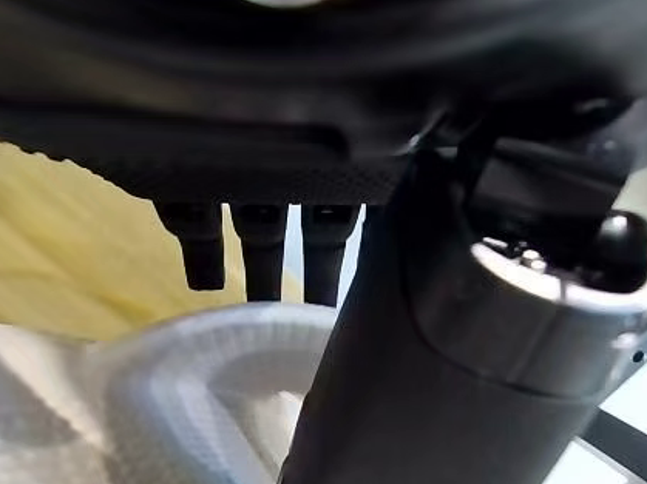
<question>Less than 8 cm from the camera: is that where the spot at (x=392, y=114) is? Return a boolean.</question>
<answer>true</answer>
<question>How far does the spot at (x=31, y=446) lie from the point of view of this shot? In cm, please.</question>
<answer>11.2 cm.</answer>
<question>How far does the spot at (x=345, y=441) lie from the point of view of this shot? In cm, please.</question>
<answer>Maybe 6.4 cm.</answer>
<question>Looking at this photo, what's the depth of the spot at (x=389, y=341)? In cm, please.</question>
<answer>Depth: 5.7 cm.</answer>
